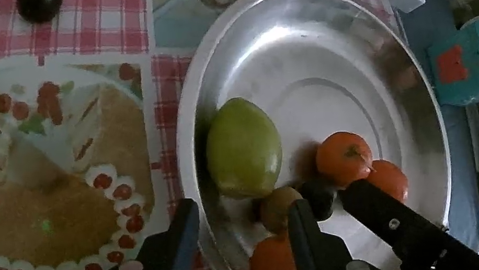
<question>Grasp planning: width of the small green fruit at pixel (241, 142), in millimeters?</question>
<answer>About 37 mm.</answer>
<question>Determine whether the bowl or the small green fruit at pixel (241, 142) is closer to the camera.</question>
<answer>That's the small green fruit.</answer>
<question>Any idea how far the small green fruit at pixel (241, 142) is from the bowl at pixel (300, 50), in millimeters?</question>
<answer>It comes to 103 mm.</answer>
